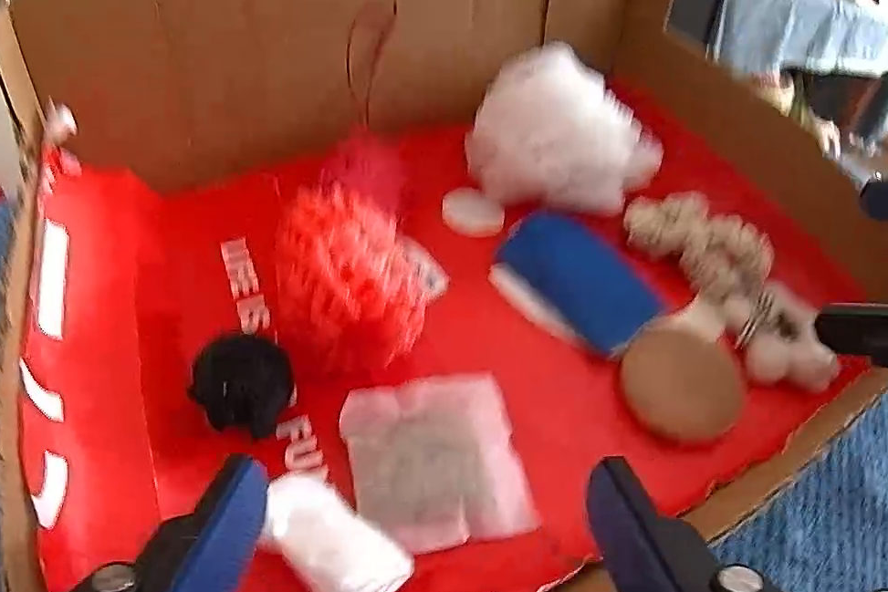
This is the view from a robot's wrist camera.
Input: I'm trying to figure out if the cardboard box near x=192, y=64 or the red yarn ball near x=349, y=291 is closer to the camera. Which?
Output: red yarn ball
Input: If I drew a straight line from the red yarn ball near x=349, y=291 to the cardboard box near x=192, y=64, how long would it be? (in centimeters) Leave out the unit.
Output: 15.8
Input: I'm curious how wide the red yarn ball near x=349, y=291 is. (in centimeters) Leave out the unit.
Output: 4.8
